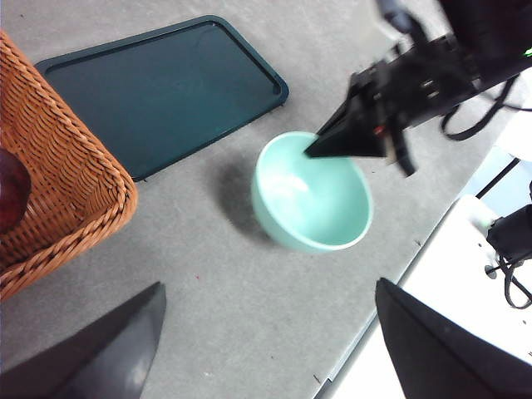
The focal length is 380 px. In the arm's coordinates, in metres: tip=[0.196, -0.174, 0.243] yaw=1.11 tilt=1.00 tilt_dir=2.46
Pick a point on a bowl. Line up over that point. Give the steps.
Bowl: at (311, 194)
Going straight down, the gripper lands at: (185, 393)
Gap right in the picture ≈ 0.109 m
Gap up in the picture ≈ 0.195 m
Picture right, in the arm's axes = (cos(yaw), sin(yaw)) = (cos(1.11), sin(1.11)) = (0.445, 0.896)
Picture up, in the arm's axes = (-sin(yaw), cos(yaw)) = (-0.896, 0.445)
Move = gap right · picture right + gap up · picture up = 0.109 · (0.445, 0.896) + 0.195 · (-0.896, 0.445) = (-0.126, 0.184) m
New position = tip + move = (0.196, -0.174) + (-0.126, 0.184) = (0.070, 0.010) m
Distance to move = √((-0.126)² + 0.184²) = 0.223 m
Already lined up (within 0.02 m)? 0.223 ≥ 0.02, so no
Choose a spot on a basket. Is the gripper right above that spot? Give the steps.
Basket: at (75, 191)
Going straight down, the gripper lands at: (185, 393)
Gap right in the picture ≈ -0.115 m
Gap up in the picture ≈ 0.145 m
Picture right, in the arm's axes = (cos(yaw), sin(yaw)) = (cos(1.11), sin(1.11)) = (0.445, 0.896)
Picture up, in the arm's axes = (-sin(yaw), cos(yaw)) = (-0.896, 0.445)
Move = gap right · picture right + gap up · picture up = -0.115 · (0.445, 0.896) + 0.145 · (-0.896, 0.445) = (-0.181, -0.039) m
New position = tip + move = (0.196, -0.174) + (-0.181, -0.039) = (0.015, -0.213) m
Distance to move = √((-0.181)² + (-0.039)²) = 0.185 m
Lined up (within 0.02 m)? 0.185 ≥ 0.02, so no
